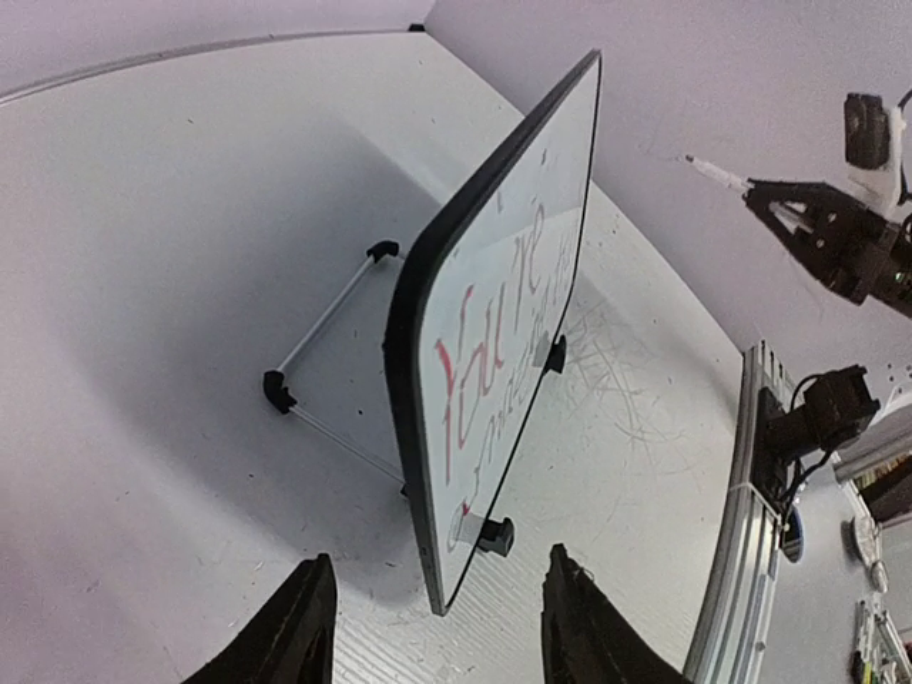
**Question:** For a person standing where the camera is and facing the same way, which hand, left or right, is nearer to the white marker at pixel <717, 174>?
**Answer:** right

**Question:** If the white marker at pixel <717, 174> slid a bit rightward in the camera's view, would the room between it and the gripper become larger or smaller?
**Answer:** larger

